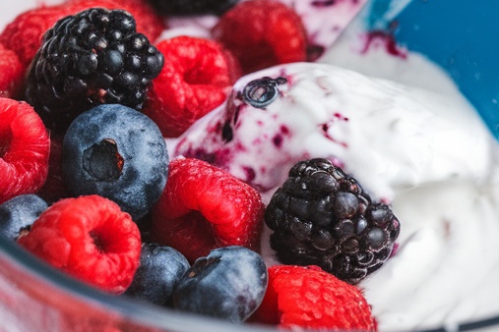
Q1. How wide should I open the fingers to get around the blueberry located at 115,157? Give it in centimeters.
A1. 1.9 cm.

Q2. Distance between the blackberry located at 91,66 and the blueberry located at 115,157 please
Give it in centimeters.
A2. 2.0 cm.

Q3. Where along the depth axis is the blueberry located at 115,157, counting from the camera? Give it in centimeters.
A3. 37.5 cm.

